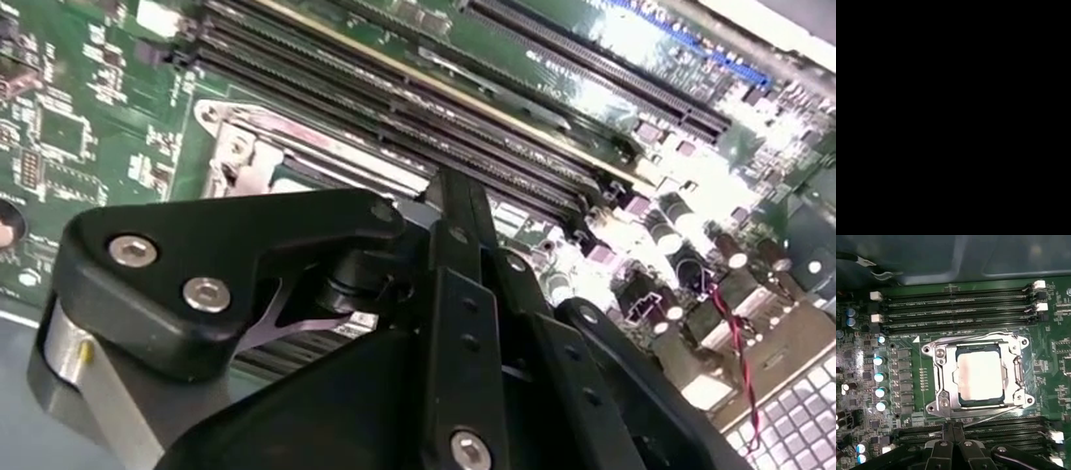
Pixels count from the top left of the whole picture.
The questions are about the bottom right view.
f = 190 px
[request] Work out how far the surface at x=853, y=393 is from the camera's viewpoint. [mm]
[reply] 176 mm.
[request] From this vantage point, how far off is the surface at x=1007, y=249 (mm)?
[reply] 148 mm.
[request] Need depth of the green motherboard @ x=843, y=348 from the camera. [mm]
[reply] 179 mm.
[request] What's the z-distance of the cpu @ x=980, y=377 from the camera (mm)?
[reply] 181 mm.
[request] How much more distant than the surface at x=890, y=255 is the surface at x=990, y=374 (mm)?
[reply] 40 mm.
[request] Estimate how far from the lens the surface at x=991, y=346 is. [mm]
[reply] 186 mm.
